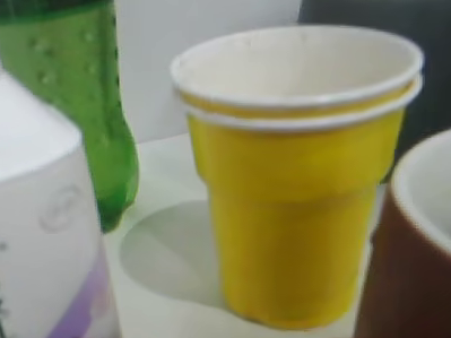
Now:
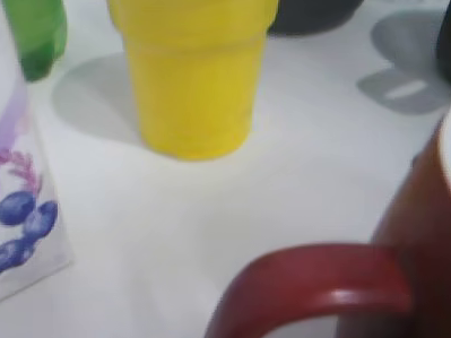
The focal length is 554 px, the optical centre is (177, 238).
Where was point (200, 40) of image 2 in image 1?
[308, 194]
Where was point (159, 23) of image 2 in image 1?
[260, 176]
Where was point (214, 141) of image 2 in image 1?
[315, 308]
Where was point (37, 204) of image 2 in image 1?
out of view
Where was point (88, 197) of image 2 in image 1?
out of view
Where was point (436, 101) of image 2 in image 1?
out of view
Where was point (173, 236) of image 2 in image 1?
out of view
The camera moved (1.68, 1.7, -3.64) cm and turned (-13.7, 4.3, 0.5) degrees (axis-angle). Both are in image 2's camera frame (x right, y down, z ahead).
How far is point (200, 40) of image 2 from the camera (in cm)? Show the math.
Match in image 1: (308, 194)
Lens distortion: small
With the camera's turn undone = (308, 194) rotated by (13.7, -4.3, -0.5) degrees = (269, 56)
Disparity in x = 269 - 200 = 69 px
Pixels from centre = 269 - 177 = 92 px
Depth = (focal length · move right - pixels from centre · move ahead) / disparity = (554 · 1.68 - 92 · (-3.64)) / 69 = (930.72 - (-334.88)) / 69 = 1265.6 / 69 = 18.3 cm
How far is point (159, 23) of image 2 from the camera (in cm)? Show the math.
Match in image 1: (260, 176)
Lens distortion: small
With the camera's turn undone = (260, 176) rotated by (13.7, -4.3, -0.5) degrees = (220, 36)
Disparity in x = 220 - 159 = 61 px
Pixels from centre = 220 - 177 = 43 px
Depth = (focal length · move right - pixels from centre · move ahead) / disparity = (554 · 1.68 - 43 · (-3.64)) / 61 = (930.72 - (-156.52)) / 61 = 1087.24 / 61 = 17.8 cm
